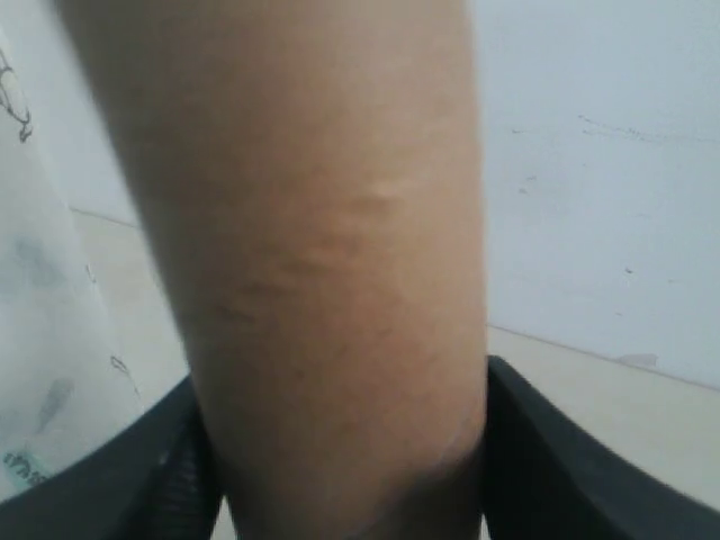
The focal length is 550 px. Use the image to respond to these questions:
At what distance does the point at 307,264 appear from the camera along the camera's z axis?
0.075 m

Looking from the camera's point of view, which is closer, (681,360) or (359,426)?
(359,426)

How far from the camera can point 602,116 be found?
0.305 metres

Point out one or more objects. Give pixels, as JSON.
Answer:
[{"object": "tube", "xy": [316, 248]}]

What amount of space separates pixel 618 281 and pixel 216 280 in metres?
0.323

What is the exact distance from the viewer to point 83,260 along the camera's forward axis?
0.643ft

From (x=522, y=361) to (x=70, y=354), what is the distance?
0.951ft

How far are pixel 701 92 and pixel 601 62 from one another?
5.0 cm

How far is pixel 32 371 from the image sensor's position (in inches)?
6.70

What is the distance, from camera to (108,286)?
0.540m

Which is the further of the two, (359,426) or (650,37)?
(650,37)

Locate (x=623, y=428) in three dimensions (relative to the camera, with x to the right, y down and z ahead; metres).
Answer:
(0.044, 0.030, 0.094)

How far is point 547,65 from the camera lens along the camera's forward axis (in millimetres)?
310

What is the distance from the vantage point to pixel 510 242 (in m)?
0.374

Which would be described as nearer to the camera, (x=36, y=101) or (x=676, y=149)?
(x=676, y=149)

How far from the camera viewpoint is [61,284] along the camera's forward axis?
7.06 inches

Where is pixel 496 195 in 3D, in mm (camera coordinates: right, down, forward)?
(90, -34, 363)

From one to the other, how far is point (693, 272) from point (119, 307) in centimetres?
44.6
